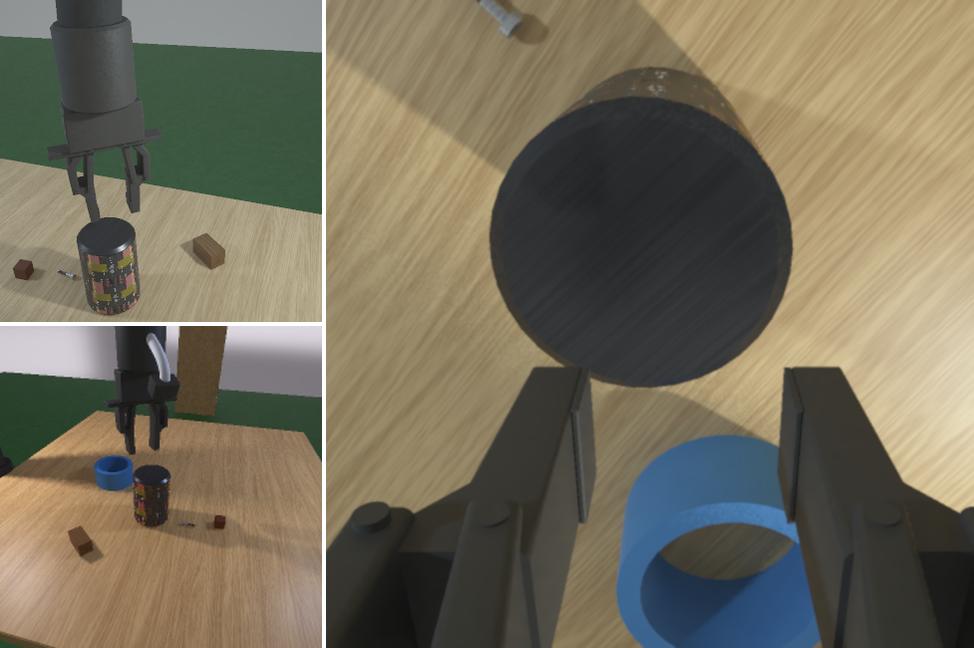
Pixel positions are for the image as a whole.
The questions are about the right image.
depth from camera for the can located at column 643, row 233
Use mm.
164 millimetres
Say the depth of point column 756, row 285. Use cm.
16.8 centimetres
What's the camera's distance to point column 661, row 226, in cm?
16.3 centimetres
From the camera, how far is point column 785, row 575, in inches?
13.0 inches
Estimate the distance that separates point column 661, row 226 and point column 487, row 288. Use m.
0.145 metres
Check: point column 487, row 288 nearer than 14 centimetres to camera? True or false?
false
